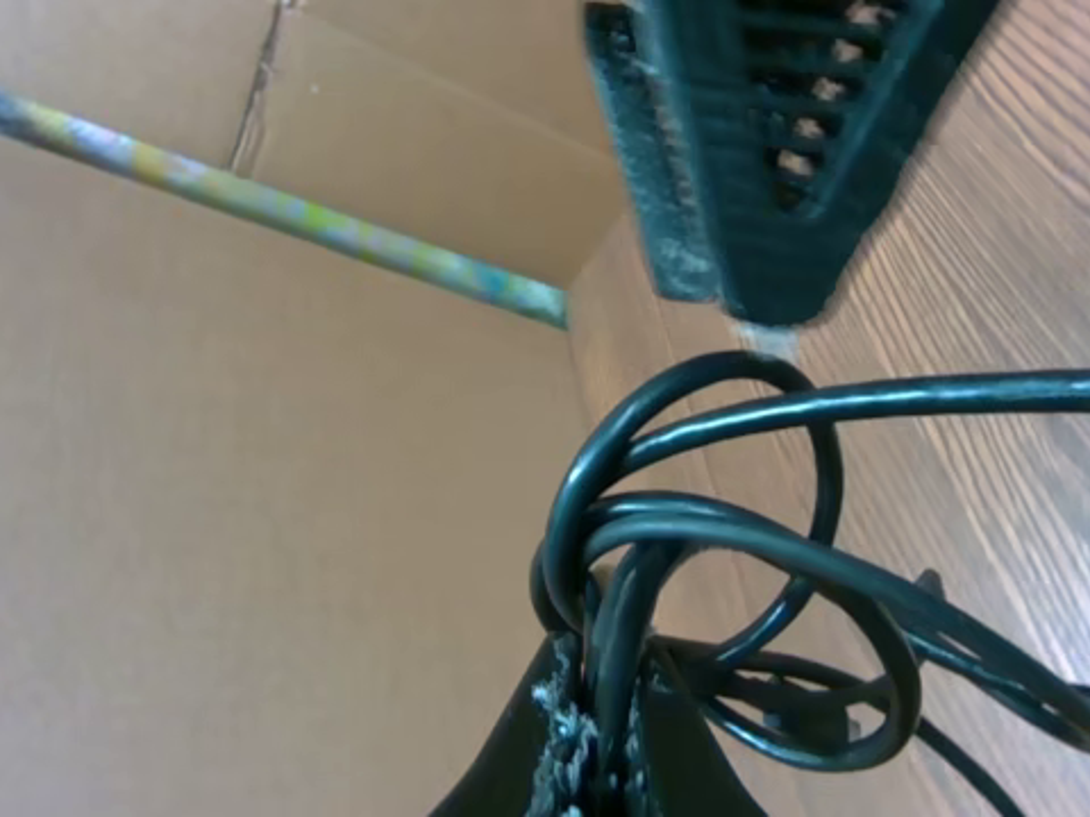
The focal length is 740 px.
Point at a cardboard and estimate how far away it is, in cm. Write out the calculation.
Location: (387, 144)
Opposite edges: (266, 88), (597, 244)
Span in the image = √((597 − 266)² + (244 − 88)²) = 366 px
Real span ≈ 42.4 cm
Depth = focal length × real span / span in the image = 740 × 42.4 / 366 = 85.7 cm
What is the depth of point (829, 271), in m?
0.103
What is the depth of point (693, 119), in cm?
9.5
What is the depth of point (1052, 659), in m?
0.423
